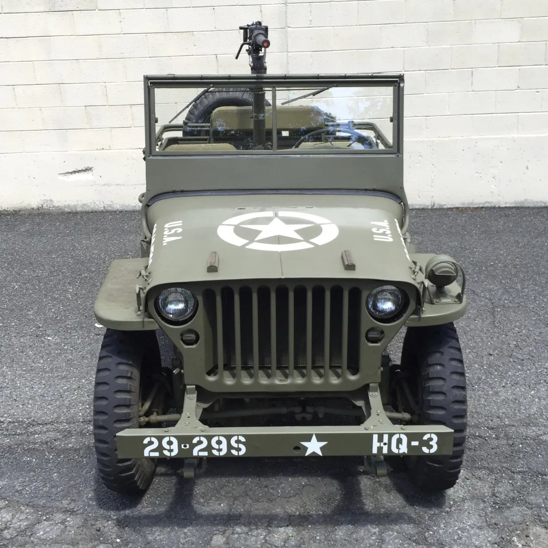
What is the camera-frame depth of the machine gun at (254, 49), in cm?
423.4
